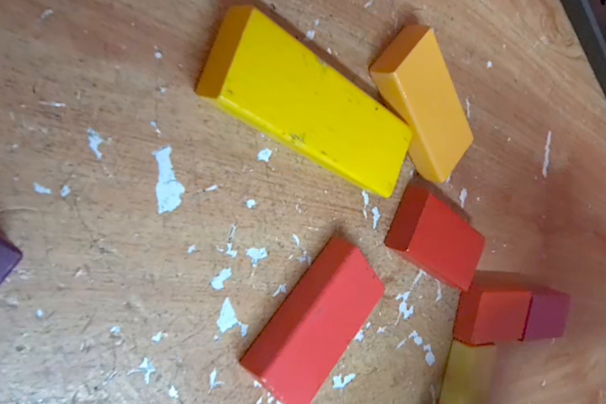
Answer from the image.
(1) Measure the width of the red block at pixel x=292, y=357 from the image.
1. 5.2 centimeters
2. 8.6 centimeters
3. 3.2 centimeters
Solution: 3
